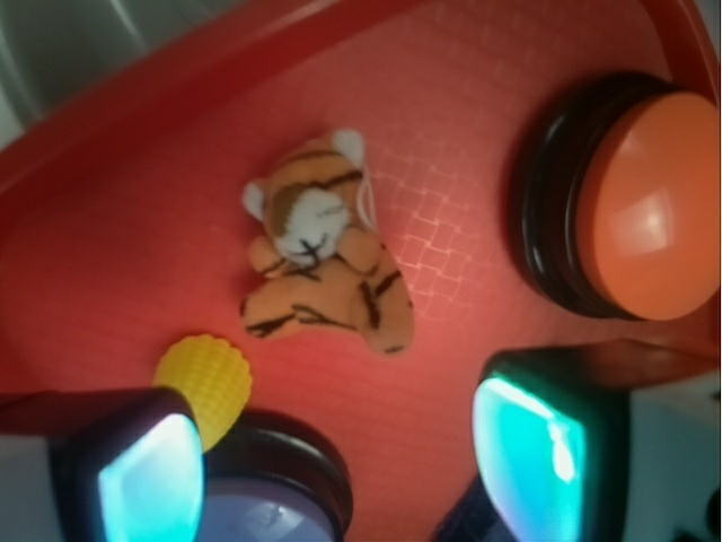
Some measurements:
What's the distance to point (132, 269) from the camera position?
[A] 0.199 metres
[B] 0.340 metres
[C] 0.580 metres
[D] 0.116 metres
[D] 0.116 metres
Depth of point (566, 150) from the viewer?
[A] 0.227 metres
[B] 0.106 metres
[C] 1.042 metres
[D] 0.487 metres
[B] 0.106 metres
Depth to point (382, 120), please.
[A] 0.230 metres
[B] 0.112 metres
[B] 0.112 metres
